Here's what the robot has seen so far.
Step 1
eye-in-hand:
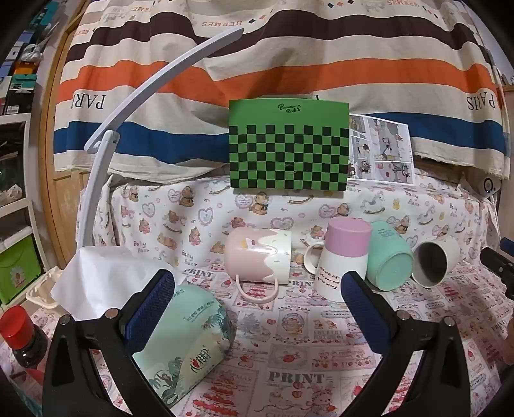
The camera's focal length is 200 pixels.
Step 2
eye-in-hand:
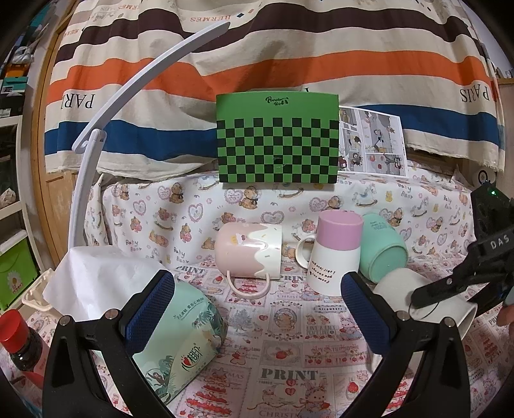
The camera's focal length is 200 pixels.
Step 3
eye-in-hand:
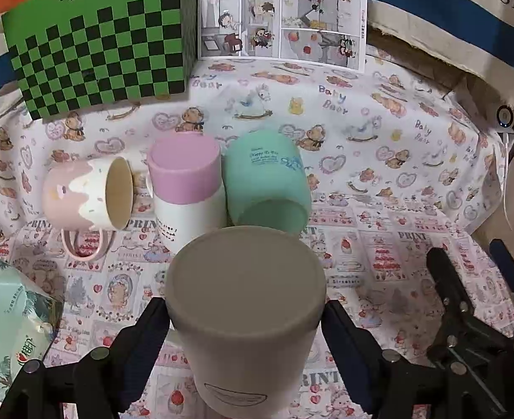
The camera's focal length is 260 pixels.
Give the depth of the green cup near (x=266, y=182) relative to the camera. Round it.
~23 centimeters
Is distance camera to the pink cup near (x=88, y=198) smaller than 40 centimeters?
yep
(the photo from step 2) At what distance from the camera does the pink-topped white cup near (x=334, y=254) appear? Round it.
~23 centimeters
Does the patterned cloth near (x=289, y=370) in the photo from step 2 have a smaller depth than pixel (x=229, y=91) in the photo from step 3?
yep
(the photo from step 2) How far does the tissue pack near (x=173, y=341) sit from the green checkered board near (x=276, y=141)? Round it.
~26 centimeters
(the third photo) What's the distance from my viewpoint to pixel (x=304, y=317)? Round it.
~9 centimeters
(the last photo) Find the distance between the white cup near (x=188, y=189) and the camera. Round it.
~20 centimeters
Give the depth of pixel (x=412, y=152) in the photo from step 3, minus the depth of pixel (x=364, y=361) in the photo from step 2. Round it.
15 centimeters
